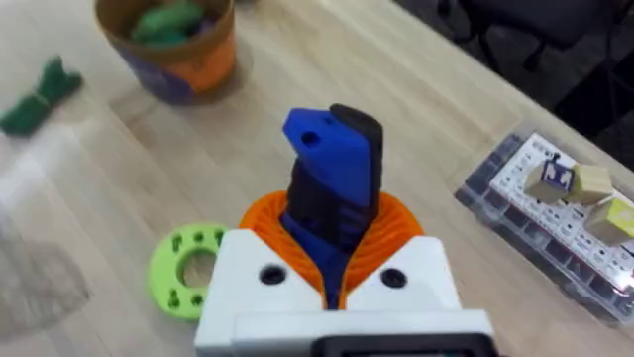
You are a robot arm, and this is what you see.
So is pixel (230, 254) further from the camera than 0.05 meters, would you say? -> yes
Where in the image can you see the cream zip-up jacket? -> I can't answer that: there isn't a cream zip-up jacket in the photo.
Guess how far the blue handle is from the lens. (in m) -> Around 0.15 meters.
